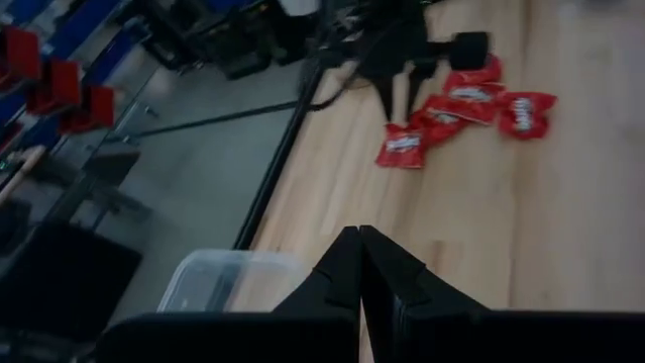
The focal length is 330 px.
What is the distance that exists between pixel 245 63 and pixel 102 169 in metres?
2.107

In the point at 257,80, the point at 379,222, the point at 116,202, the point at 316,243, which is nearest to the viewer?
the point at 379,222

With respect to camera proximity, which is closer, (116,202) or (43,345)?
(43,345)

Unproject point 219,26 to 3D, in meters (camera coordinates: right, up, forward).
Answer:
(-0.870, 1.303, 2.761)

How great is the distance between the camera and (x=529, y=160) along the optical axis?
0.384 metres

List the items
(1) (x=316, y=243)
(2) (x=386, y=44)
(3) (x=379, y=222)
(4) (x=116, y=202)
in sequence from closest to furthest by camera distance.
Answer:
(2) (x=386, y=44), (3) (x=379, y=222), (1) (x=316, y=243), (4) (x=116, y=202)

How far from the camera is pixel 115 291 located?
217.2 centimetres

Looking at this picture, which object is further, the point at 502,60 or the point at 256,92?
the point at 256,92

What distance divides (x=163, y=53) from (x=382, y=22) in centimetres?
426.1

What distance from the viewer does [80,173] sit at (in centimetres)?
233.5

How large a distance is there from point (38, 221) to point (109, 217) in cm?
56.7

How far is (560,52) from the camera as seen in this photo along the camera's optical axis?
1.450 ft

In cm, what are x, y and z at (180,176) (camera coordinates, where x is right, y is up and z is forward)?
(-117.7, 4.0, 270.0)

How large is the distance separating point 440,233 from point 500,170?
0.349 feet

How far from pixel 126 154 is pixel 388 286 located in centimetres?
411.9

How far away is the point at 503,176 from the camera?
1.279 ft

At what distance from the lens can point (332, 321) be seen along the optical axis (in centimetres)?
3.4

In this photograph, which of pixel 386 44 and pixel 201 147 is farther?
pixel 201 147

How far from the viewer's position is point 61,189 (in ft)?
7.917

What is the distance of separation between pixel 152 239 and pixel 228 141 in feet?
3.011

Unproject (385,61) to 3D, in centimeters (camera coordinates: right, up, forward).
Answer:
(6.2, 11.8, 32.2)

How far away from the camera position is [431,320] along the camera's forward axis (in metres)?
0.049

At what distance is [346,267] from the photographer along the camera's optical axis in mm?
74
